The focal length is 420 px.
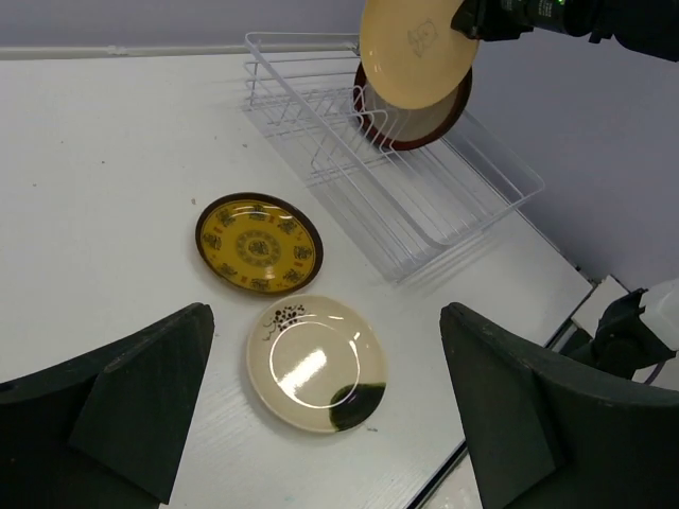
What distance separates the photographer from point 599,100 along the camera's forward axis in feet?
2.236

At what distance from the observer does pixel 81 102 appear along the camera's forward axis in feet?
1.726

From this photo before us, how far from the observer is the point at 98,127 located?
513 millimetres

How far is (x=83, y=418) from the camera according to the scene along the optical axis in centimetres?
7.6

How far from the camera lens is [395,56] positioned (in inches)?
23.19

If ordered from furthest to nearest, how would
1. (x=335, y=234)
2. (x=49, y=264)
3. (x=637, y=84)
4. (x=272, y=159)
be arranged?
(x=637, y=84), (x=272, y=159), (x=335, y=234), (x=49, y=264)

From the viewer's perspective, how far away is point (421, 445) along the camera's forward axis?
16.93 inches

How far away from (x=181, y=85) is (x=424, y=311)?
488 mm

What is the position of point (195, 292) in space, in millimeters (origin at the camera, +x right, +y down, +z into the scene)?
(-154, 33, 434)

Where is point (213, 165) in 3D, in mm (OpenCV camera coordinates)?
(-171, -126, 550)

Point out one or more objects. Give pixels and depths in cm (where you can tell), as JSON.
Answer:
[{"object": "red-rimmed beige plate", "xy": [419, 125], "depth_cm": 67.2}, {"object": "white wire rack", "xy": [424, 202]}]

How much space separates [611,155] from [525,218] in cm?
17.1

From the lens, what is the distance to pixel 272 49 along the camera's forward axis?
79.0cm

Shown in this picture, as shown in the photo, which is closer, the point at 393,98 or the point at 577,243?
the point at 393,98

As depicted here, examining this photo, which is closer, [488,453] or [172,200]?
[488,453]

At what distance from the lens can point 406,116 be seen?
68.0 centimetres

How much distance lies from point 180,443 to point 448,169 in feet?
2.410

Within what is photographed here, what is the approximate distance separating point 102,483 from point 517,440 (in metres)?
0.084
